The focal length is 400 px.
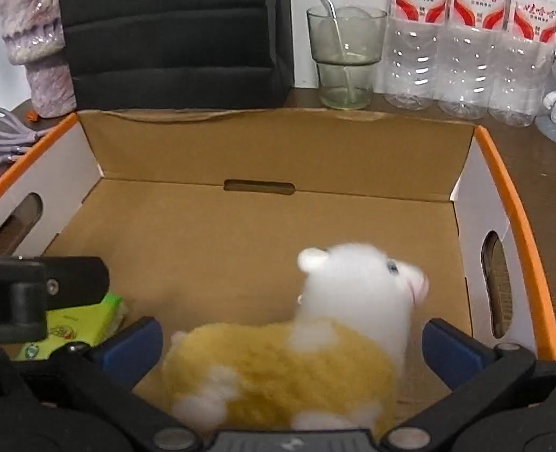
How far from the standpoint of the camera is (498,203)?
200mm

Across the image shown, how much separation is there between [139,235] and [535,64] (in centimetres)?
41.8

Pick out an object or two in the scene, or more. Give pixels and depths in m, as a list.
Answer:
- tissue pack (82, 323): 0.203 m

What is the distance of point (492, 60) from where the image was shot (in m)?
0.352

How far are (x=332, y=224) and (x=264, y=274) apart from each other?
0.064 meters

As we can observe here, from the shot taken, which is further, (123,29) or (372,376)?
(123,29)

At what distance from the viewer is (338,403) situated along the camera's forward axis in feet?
0.422

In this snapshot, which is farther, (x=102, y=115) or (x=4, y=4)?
(x=4, y=4)

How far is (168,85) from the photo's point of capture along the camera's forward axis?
399 millimetres

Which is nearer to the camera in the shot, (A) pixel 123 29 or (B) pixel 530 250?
(B) pixel 530 250

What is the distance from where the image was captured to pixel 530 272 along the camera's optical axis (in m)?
0.150

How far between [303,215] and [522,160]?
23.5 cm

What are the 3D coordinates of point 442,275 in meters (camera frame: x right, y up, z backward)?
(0.105, -0.032, -0.240)

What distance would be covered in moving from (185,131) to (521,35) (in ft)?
1.115

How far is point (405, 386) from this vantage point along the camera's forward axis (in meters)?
0.189

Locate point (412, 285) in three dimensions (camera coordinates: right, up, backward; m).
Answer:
(0.066, -0.030, -0.187)

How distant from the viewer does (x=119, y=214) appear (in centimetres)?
30.8

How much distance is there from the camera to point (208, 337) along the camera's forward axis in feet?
0.507
